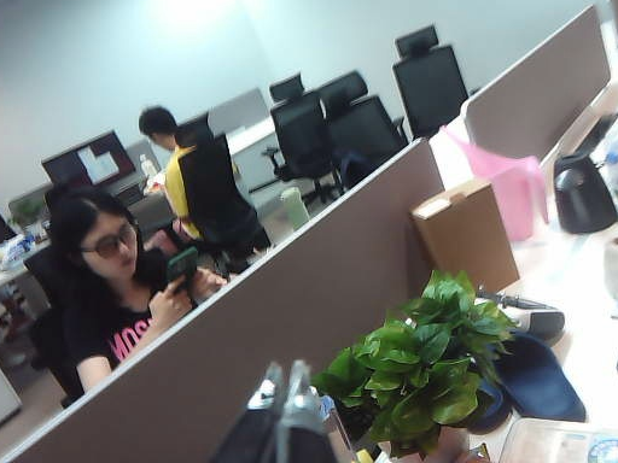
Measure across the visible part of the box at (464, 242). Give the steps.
Actual size ≈ 17.7 cm
Edge pixels: (429, 257), (503, 227)
Apparent size = √((503 - 429)² + (257 - 227)²) = 80 px
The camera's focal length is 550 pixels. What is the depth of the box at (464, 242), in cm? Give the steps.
Distance from the camera = focal length × actual size / apparent size = 550 × 17.7 / 80 = 121.7 cm
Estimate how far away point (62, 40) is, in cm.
467.3
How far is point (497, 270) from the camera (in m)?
1.20
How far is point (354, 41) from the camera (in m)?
4.84
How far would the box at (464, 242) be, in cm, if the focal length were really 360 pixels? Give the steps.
Distance from the camera = focal length × actual size / apparent size = 360 × 17.7 / 80 = 79.7 cm
